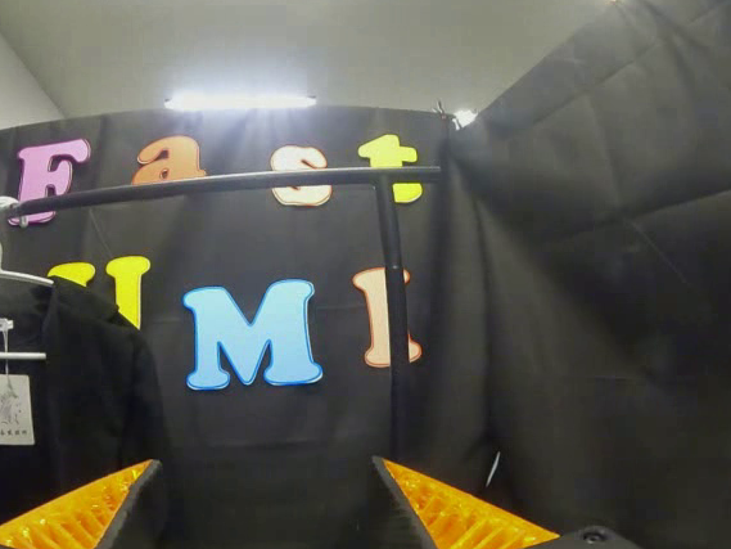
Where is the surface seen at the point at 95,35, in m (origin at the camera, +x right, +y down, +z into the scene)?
(-1.515, -1.738, 1.708)

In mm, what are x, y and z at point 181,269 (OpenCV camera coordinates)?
(-476, -18, 997)

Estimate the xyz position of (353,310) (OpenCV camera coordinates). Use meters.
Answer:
(-0.028, 0.105, 1.064)

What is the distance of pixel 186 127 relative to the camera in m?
1.181

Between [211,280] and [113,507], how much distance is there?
968 millimetres

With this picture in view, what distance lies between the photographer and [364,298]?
108.3cm

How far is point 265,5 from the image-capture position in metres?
1.868

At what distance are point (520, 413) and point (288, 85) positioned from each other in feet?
8.819

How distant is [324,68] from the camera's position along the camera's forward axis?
2.487 meters

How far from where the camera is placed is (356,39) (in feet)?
7.387

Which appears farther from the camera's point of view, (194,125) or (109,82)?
(109,82)

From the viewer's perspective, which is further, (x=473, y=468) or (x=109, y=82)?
(x=109, y=82)

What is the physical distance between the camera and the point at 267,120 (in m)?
1.263

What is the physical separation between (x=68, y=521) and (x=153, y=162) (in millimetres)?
1262

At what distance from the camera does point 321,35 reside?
2.187 metres

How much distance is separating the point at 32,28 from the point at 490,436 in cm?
320.7

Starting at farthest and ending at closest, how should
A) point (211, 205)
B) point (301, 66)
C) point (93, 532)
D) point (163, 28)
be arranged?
point (301, 66), point (163, 28), point (211, 205), point (93, 532)

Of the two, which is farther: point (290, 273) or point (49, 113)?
point (49, 113)

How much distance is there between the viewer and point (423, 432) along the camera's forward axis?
3.287 feet

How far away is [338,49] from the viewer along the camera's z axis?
232.5 centimetres

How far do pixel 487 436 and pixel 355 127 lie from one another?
113.8 centimetres

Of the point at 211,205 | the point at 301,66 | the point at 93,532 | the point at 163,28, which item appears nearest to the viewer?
the point at 93,532

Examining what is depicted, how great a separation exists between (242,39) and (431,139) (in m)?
1.656
